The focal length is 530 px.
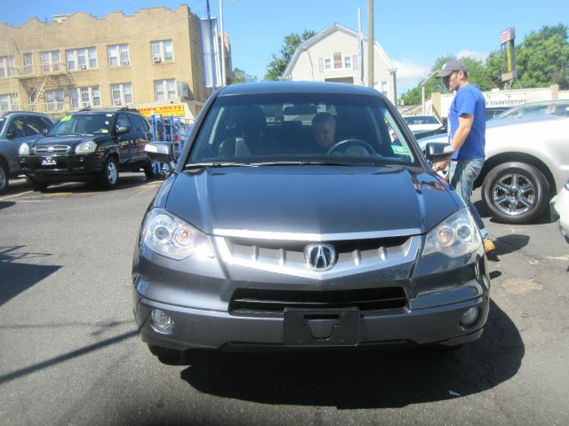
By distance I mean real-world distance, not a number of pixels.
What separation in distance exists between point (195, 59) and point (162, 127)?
27270 mm

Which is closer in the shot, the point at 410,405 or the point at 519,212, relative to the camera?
the point at 410,405

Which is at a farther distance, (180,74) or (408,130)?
(180,74)

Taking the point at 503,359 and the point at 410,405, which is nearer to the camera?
the point at 410,405

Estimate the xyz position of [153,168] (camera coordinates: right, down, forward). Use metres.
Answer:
(-3.50, -1.20, 14.13)

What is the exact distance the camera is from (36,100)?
4166cm

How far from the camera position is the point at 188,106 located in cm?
3897

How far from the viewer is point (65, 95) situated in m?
41.6

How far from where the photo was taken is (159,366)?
10.3 ft

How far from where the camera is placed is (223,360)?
10.5ft

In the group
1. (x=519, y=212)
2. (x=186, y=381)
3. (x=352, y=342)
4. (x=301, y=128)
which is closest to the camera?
(x=352, y=342)

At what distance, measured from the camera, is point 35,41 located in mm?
41594

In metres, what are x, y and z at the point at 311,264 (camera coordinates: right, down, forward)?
(0.12, 0.23, 2.39)

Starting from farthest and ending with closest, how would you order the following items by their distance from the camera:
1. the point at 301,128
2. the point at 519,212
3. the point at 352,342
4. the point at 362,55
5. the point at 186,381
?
the point at 362,55, the point at 519,212, the point at 301,128, the point at 186,381, the point at 352,342

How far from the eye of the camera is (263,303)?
2402 millimetres

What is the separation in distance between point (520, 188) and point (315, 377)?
480 centimetres

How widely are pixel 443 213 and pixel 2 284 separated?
13.3ft

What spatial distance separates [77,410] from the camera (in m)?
2.69

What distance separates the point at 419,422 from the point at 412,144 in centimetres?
194

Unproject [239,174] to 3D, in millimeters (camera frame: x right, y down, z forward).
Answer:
(-268, -231, 3166)

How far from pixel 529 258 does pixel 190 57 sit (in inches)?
1472

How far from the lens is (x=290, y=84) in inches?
172

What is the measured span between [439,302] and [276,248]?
80 centimetres
